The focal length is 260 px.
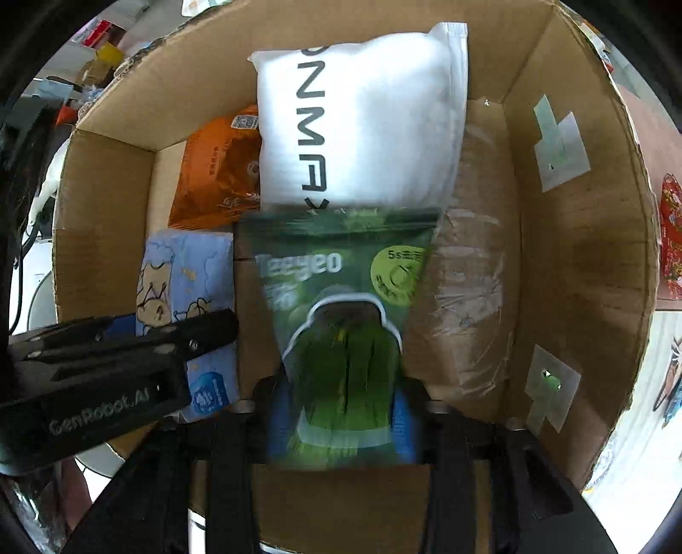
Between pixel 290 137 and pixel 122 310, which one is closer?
pixel 290 137

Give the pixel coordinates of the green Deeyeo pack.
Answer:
(341, 307)

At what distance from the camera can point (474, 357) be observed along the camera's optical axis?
15.1 cm

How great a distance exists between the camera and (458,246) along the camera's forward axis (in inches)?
5.82

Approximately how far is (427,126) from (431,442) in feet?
0.388

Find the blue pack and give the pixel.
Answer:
(183, 264)

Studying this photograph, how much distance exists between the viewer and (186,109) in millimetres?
140

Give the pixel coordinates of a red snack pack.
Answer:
[671, 239]

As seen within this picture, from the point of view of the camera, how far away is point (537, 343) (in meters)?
0.112

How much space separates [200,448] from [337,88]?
13.9cm

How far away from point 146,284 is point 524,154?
0.235 metres

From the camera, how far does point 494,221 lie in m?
0.140

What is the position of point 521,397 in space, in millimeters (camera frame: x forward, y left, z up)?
(119, -109, -65)

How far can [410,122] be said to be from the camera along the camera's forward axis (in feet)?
0.297

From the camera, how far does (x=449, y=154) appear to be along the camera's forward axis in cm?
10.5

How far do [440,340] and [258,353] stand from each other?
0.131 meters

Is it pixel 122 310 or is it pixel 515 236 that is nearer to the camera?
pixel 515 236

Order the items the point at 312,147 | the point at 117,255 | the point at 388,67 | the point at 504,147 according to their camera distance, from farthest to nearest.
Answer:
the point at 117,255
the point at 504,147
the point at 312,147
the point at 388,67

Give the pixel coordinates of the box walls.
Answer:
(576,256)

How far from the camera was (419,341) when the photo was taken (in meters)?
0.160

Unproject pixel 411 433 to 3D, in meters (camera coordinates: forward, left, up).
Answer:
(0.070, -0.022, -0.044)
